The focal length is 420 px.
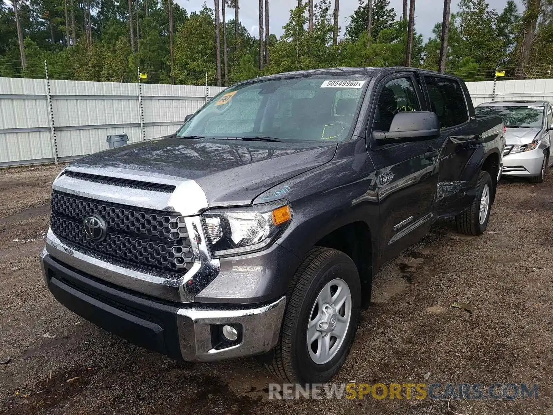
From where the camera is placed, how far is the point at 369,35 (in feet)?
104

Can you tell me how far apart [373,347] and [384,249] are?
0.69m

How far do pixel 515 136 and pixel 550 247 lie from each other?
13.3ft

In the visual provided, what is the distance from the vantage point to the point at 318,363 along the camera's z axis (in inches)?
95.7

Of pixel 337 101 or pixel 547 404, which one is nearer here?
pixel 547 404

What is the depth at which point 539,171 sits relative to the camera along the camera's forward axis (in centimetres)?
830

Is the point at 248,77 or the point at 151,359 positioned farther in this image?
the point at 248,77

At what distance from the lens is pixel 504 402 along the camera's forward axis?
2.38m

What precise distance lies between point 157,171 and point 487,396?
2235mm

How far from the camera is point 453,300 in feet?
12.0

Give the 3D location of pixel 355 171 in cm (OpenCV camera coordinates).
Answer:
(49, -23, 262)

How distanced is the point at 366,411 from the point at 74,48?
1912 inches

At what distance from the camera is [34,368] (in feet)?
8.98

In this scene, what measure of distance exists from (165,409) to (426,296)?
2.44 metres

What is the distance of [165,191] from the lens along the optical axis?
6.57ft

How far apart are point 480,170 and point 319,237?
3.58m

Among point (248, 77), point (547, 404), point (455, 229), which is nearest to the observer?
point (547, 404)

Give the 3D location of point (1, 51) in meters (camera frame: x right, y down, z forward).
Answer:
(-37.74, -21.37, 57.78)

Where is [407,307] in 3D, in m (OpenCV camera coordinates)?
(1.10, 0.84, 3.54)

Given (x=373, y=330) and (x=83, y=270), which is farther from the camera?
(x=373, y=330)

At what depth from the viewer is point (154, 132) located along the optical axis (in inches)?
595

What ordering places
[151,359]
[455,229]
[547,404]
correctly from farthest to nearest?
1. [455,229]
2. [151,359]
3. [547,404]

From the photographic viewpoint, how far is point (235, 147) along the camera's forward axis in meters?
2.72
